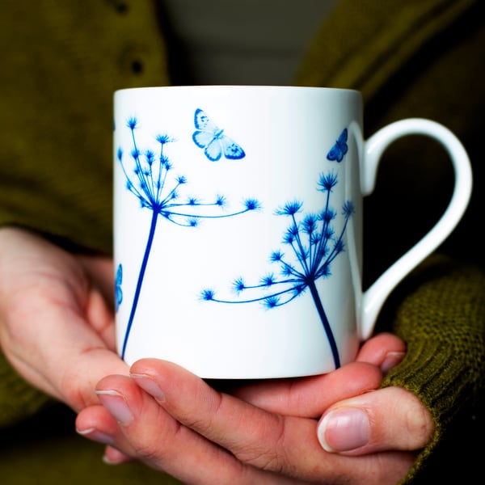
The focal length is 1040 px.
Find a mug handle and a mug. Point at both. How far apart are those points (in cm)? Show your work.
Mug handle: pixel (440, 226), depth ~ 36.6 cm
Mug: pixel (252, 226), depth ~ 32.6 cm
Gap in the image plane ~ 6.6 cm
Depth gap = 36.6 - 32.6 = 4.0 cm
Straight-line distance = sqrt(gap in the image plane**2 + depth gap**2) = sqrt(6.6**2 + 4.0**2) = 7.7 cm
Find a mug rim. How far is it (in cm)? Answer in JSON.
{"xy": [238, 86], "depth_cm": 32.0}
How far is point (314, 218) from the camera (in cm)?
33.2
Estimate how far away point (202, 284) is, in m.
0.33
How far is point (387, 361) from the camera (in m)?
0.37
